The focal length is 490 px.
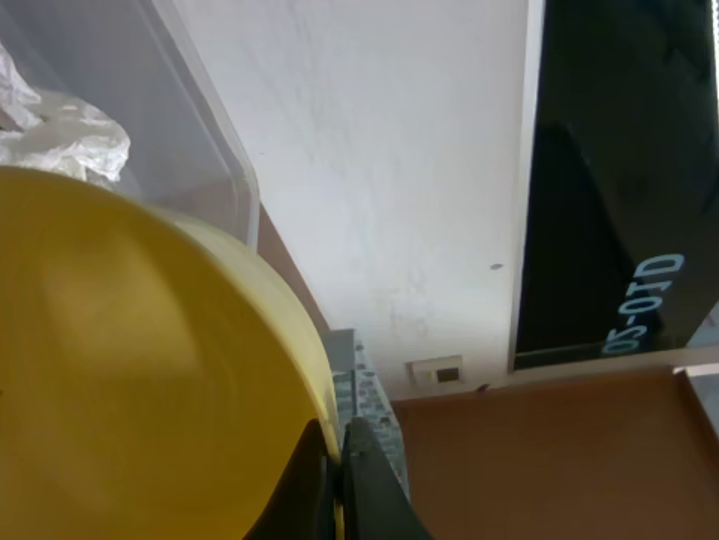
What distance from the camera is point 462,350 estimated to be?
111.2cm

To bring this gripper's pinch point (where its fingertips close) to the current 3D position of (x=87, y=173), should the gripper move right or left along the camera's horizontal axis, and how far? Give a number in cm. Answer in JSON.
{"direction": "left", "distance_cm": 13.8}

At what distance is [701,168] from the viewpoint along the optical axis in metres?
0.791

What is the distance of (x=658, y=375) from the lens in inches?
53.29

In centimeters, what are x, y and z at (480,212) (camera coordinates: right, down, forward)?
(18.3, -8.8, 75.0)

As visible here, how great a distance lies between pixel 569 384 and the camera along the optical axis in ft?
4.428

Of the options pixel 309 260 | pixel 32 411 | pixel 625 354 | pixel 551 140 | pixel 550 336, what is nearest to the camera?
pixel 32 411

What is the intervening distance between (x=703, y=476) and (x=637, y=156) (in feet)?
3.023

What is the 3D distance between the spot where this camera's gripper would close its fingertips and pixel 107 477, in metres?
0.080

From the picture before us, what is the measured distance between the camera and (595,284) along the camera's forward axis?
1.024 m

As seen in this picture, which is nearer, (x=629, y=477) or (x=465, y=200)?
(x=465, y=200)

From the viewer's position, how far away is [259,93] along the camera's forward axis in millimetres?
557

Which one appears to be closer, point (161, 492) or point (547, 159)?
point (161, 492)

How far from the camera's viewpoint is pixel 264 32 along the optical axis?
19.70 inches

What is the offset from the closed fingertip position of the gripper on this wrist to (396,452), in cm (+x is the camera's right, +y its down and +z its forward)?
(8.1, 35.3, 94.1)

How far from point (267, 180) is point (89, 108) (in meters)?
0.424

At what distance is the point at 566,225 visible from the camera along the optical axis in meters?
0.857

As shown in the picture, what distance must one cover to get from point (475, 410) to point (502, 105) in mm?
940

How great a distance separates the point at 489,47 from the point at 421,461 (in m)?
1.038

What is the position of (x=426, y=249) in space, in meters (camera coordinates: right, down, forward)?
(0.109, -0.033, 0.810)

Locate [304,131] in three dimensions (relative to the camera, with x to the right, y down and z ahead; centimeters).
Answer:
(-6.9, -17.2, 60.3)

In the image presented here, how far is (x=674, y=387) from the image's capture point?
1.335 m

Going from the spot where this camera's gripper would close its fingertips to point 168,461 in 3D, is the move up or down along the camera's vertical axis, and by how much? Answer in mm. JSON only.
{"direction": "down", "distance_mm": 20}

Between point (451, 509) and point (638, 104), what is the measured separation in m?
0.986

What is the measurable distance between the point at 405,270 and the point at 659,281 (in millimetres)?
590

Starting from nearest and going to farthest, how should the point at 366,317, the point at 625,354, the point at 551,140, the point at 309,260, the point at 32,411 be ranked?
the point at 32,411 < the point at 551,140 < the point at 309,260 < the point at 366,317 < the point at 625,354

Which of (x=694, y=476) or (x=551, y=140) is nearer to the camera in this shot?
(x=551, y=140)
